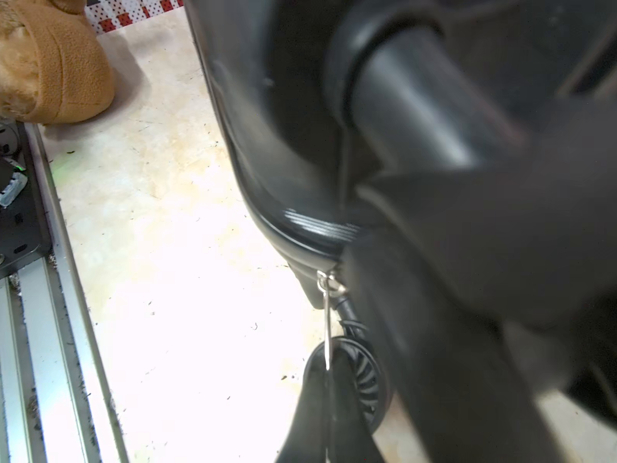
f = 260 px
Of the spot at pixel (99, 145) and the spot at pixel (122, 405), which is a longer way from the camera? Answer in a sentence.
The more distant is the spot at pixel (99, 145).

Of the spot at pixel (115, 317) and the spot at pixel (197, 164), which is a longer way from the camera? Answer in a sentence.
The more distant is the spot at pixel (197, 164).

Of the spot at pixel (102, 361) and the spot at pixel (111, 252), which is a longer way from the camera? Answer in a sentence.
The more distant is the spot at pixel (111, 252).

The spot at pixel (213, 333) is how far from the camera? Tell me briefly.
Approximately 22.3 cm.

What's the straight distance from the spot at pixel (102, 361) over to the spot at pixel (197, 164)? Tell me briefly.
20.1 cm or so.

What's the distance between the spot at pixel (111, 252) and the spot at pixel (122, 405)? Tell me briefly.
Roughly 13.3 cm.

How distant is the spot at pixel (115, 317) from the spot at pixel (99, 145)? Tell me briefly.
Around 22.3 cm, point to point.

